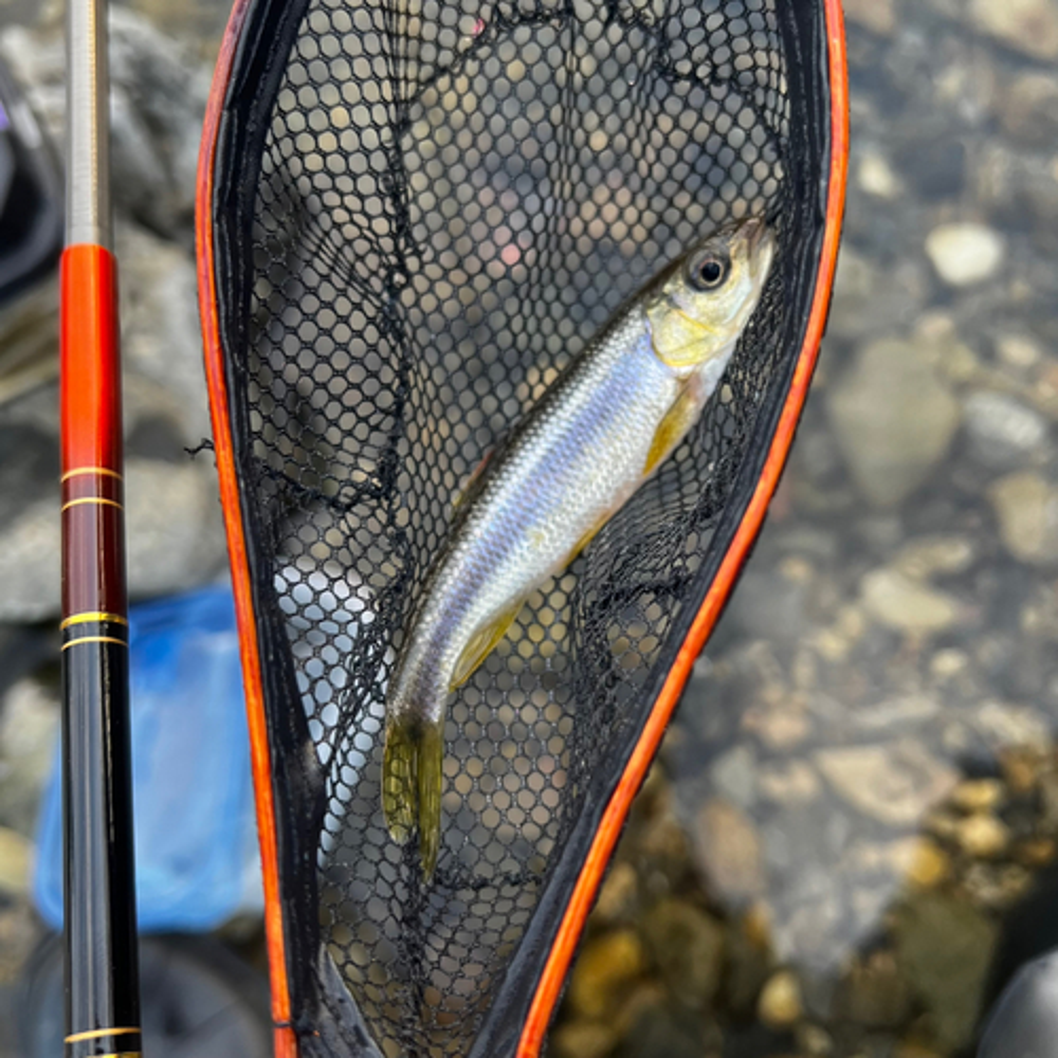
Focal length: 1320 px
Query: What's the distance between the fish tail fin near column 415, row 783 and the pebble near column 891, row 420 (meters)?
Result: From the fish tail fin near column 415, row 783 to the pebble near column 891, row 420 it is 0.237 metres.
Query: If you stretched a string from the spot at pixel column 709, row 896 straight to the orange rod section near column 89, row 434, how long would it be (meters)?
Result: Between the spot at pixel column 709, row 896 and the orange rod section near column 89, row 434, the distance is 0.247 metres.
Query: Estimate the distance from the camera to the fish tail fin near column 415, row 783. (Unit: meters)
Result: The fish tail fin near column 415, row 783 sits 0.330 metres from the camera.
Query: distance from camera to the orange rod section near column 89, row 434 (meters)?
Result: The camera is separated from the orange rod section near column 89, row 434 by 0.311 metres.
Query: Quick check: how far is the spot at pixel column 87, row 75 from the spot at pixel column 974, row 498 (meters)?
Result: Between the spot at pixel column 87, row 75 and the spot at pixel column 974, row 498, the distance is 0.323 metres.
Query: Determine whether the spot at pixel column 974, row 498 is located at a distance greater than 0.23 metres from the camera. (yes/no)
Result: yes
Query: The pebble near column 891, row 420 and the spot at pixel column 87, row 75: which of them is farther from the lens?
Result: Of the pair the pebble near column 891, row 420 and the spot at pixel column 87, row 75, the one farther out is the pebble near column 891, row 420.
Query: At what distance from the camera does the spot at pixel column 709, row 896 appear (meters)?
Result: The camera sees the spot at pixel column 709, row 896 at a depth of 0.431 metres.
